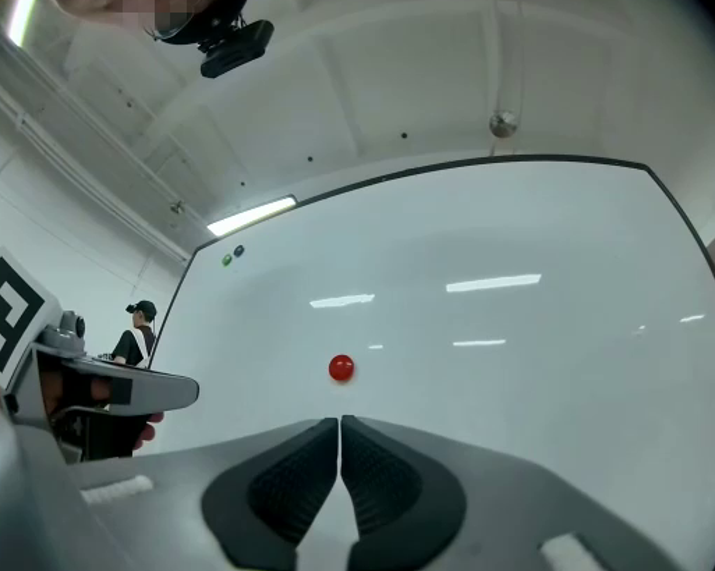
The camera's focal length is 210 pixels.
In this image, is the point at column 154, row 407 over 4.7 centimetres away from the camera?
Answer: yes
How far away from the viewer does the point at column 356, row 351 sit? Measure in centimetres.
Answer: I'd say 23 centimetres.
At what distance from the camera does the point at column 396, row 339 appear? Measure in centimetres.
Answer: About 22 centimetres.
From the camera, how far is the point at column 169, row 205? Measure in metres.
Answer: About 1.95 metres.
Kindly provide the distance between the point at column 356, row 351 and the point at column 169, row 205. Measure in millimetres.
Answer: About 3040 millimetres.
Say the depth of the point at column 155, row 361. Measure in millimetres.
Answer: Its depth is about 378 millimetres.
